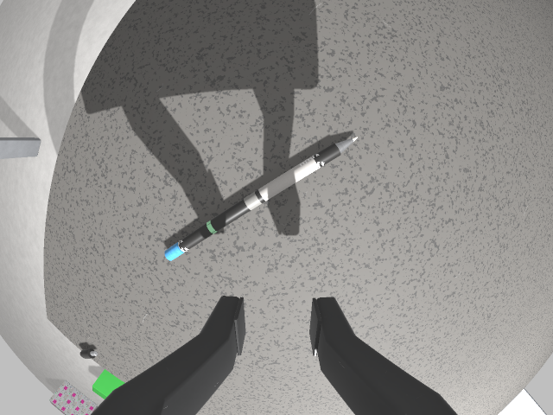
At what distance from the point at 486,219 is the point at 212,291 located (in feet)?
0.71

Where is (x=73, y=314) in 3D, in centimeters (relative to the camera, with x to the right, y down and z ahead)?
(-21.3, 11.2, 15.4)

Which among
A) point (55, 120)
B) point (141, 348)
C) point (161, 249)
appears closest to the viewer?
point (161, 249)

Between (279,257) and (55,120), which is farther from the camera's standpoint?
(55,120)

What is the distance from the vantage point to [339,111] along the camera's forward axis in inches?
4.67

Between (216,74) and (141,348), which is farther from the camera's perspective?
(141,348)

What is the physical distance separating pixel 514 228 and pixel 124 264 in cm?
33.5

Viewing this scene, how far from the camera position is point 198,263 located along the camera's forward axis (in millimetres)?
137

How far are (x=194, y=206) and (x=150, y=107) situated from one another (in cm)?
6.9

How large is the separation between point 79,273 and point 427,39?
1.089 ft

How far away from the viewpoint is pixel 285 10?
10.6cm

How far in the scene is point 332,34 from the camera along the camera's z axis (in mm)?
109

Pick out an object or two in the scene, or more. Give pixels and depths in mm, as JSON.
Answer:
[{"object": "pen", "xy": [258, 197], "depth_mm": 121}, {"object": "plug", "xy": [88, 354], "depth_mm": 153}]

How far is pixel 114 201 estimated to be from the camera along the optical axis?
130 mm

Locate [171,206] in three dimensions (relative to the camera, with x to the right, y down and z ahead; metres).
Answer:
(-0.064, -0.001, 0.130)

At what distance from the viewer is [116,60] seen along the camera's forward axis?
0.11 meters

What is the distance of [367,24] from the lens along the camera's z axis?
0.11m

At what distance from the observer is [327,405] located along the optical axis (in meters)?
0.17
